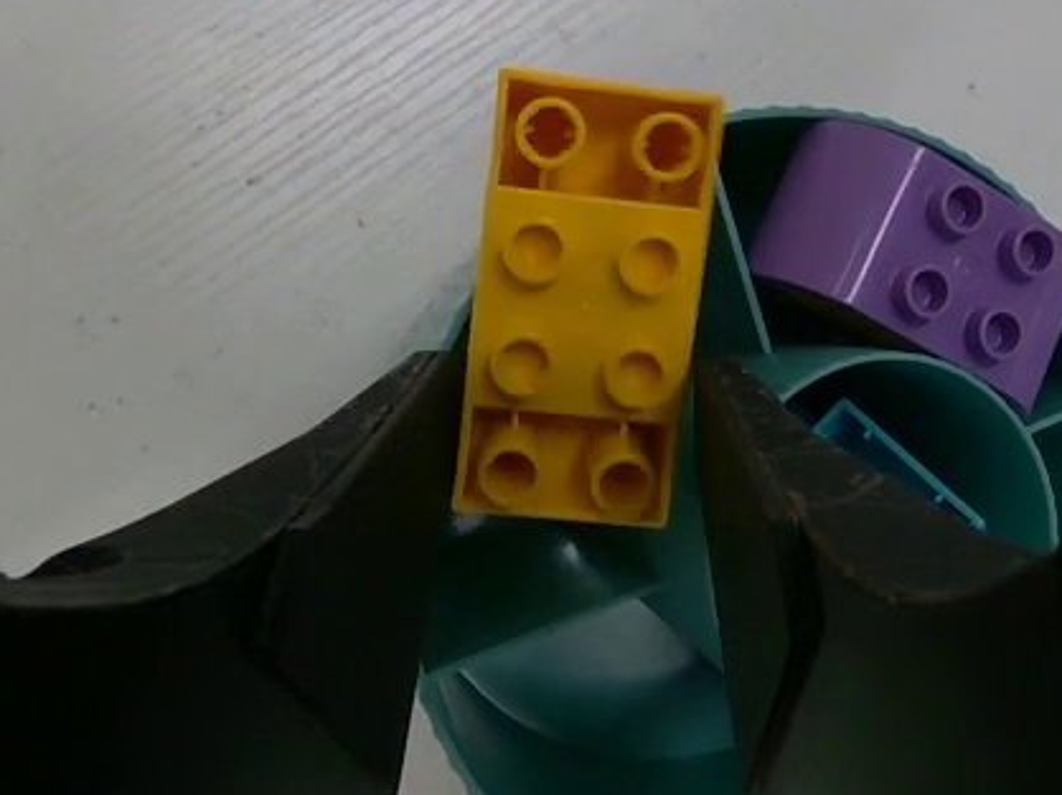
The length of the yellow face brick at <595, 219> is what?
6.1 cm
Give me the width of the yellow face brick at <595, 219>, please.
3.0 cm
